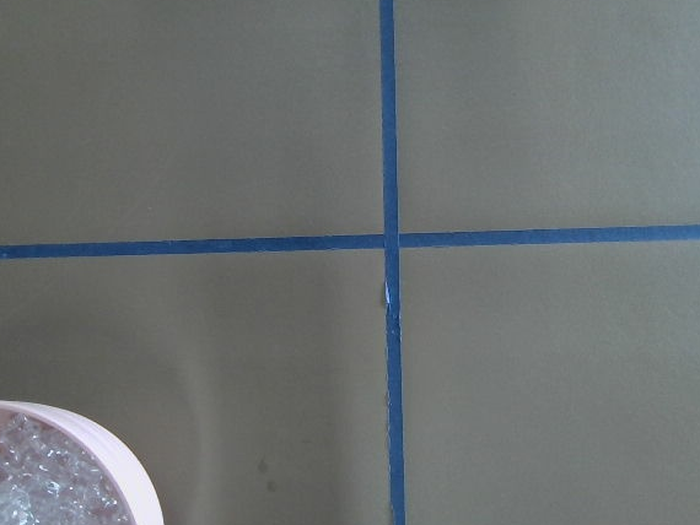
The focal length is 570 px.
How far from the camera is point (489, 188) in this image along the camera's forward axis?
40.1cm

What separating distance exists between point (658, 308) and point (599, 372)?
59mm

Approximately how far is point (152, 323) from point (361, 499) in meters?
0.194

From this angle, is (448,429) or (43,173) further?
(43,173)

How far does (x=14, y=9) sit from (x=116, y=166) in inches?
6.09

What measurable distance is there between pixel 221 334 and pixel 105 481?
0.387ft

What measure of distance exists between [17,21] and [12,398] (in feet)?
0.948

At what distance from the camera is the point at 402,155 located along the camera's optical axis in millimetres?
408

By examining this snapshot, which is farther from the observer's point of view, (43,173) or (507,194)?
(43,173)

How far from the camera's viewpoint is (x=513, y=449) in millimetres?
387

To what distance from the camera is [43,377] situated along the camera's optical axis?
419 mm

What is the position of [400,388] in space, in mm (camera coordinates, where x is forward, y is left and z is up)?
(397, -36, -88)

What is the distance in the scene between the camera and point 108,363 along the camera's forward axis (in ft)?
1.362

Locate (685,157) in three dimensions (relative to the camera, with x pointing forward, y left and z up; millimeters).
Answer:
(391, -233, 73)

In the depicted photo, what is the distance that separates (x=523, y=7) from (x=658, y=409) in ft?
0.973

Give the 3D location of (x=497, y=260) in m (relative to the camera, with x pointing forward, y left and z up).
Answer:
(0.397, -0.104, 0.001)

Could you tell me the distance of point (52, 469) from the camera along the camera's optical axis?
367mm

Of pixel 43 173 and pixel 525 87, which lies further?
pixel 43 173

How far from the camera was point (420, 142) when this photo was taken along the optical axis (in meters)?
0.407

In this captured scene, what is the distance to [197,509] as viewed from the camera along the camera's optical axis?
40.2 cm

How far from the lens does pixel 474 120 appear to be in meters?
0.405
